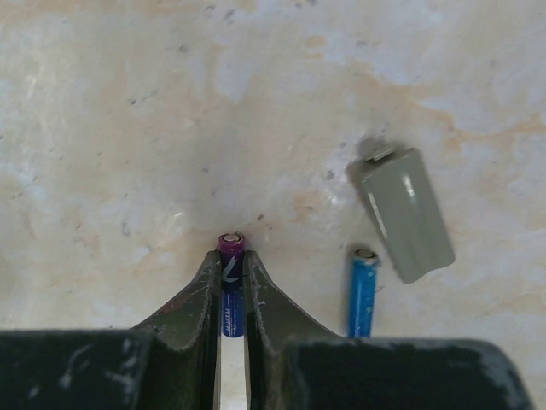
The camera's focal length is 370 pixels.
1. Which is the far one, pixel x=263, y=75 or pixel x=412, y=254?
Pixel x=412, y=254 is the more distant one.
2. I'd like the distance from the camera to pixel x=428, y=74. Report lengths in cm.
It's roughly 13.6 centimetres from the lens.
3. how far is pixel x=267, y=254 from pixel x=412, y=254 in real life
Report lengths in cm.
About 5.9 centimetres, straight-line.
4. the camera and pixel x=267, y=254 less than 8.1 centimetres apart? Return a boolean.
False
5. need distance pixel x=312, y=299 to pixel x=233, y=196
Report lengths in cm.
Roughly 5.7 centimetres in a straight line.
